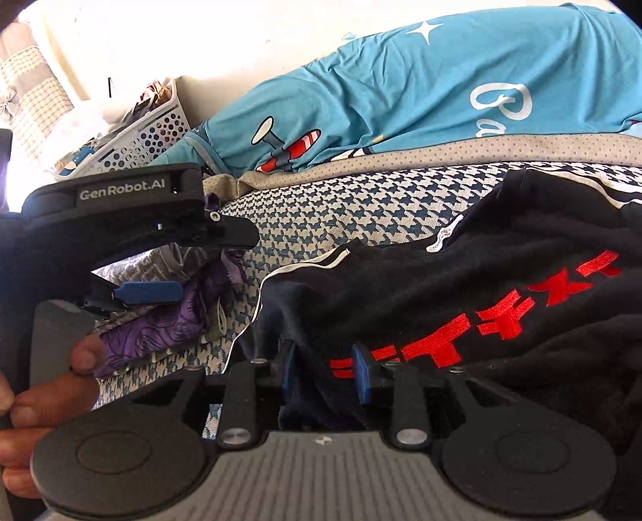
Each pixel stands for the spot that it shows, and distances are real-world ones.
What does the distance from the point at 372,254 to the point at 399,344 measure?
0.092 m

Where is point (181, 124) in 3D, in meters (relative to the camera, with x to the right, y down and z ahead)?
(-0.353, -0.389, 0.619)

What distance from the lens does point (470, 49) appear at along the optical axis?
0.230 meters

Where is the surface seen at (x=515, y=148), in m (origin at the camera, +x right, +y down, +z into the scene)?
(0.204, -0.138, 0.248)

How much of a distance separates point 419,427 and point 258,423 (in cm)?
3.6

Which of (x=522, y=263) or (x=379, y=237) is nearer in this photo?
(x=522, y=263)

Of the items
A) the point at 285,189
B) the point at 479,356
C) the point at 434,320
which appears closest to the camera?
the point at 479,356

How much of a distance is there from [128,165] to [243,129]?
0.286 metres

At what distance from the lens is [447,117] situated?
297 mm

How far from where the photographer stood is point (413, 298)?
180 millimetres

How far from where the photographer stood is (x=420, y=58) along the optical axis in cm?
27.1

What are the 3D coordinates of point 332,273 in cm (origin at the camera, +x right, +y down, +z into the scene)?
(0.7, -0.4, 23.5)

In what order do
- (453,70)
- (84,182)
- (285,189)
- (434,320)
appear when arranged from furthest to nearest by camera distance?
(285,189)
(453,70)
(434,320)
(84,182)

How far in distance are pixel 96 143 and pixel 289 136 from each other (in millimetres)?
439

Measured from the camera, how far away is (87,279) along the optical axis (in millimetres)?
111

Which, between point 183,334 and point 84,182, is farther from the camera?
point 183,334

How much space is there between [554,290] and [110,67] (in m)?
1.247

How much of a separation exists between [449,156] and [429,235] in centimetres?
12.9

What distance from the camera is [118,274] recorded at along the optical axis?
24.9 centimetres

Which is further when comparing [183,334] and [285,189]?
[285,189]

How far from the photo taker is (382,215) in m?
0.293

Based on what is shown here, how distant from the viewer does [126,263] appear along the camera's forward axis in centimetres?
25.5

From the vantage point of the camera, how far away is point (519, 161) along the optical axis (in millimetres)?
251
